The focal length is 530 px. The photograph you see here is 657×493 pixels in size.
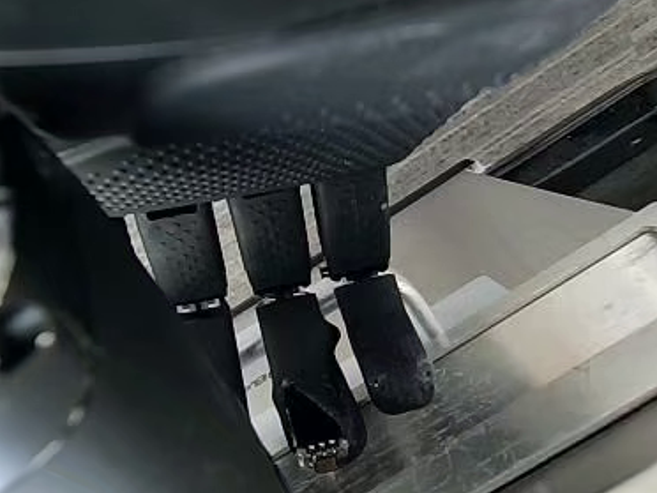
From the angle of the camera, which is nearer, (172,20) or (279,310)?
(172,20)

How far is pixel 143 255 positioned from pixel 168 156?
55 millimetres

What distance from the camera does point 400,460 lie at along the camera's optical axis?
0.11 m

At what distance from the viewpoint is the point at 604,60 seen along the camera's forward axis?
2.012ft

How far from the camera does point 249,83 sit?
6.2cm

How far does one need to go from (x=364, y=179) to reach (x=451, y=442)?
60 mm

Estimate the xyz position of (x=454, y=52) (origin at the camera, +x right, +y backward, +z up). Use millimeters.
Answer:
(15, -64, 22)

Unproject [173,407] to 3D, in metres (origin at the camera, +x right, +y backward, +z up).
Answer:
(-0.017, -0.058, -0.018)

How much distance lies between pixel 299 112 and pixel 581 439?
0.249 ft

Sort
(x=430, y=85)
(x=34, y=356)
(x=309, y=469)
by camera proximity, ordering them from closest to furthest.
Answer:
(x=34, y=356)
(x=430, y=85)
(x=309, y=469)

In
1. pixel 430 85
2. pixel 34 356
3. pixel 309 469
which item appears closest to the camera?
pixel 34 356

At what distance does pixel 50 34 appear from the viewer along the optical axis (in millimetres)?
51

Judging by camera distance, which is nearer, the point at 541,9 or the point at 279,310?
the point at 541,9

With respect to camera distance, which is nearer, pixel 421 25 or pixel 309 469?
pixel 421 25

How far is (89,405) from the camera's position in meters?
0.05

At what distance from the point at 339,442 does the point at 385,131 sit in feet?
0.22

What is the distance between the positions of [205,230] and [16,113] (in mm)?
66

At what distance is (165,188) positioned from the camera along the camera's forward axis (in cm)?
8.3

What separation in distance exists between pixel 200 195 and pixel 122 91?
0.091ft

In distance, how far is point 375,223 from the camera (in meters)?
0.13

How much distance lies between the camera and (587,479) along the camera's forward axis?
88 millimetres

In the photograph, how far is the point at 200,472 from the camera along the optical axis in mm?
60

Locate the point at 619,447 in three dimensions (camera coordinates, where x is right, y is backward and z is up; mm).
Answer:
(50, -90, -35)
